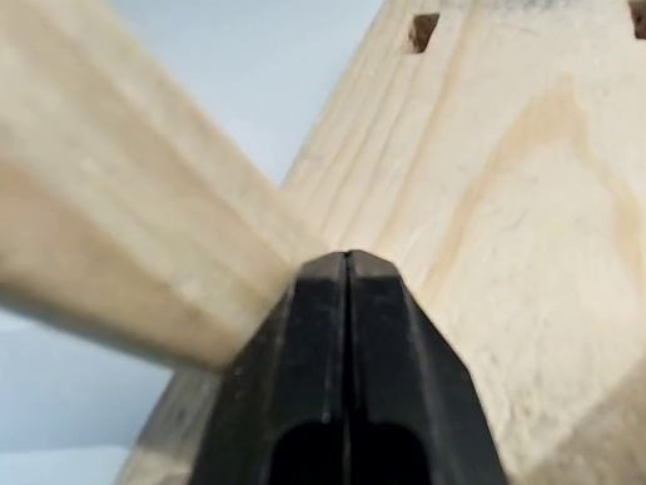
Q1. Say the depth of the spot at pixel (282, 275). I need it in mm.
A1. 88

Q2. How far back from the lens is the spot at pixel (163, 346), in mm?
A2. 72

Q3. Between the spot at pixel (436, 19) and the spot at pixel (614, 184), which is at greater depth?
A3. spot at pixel (436, 19)

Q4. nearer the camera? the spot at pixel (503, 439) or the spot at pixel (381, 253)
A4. spot at pixel (503, 439)

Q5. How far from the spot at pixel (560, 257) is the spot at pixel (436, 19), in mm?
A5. 132

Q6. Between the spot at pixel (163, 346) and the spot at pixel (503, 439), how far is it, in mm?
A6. 70

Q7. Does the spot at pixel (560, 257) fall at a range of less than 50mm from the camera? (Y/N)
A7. N

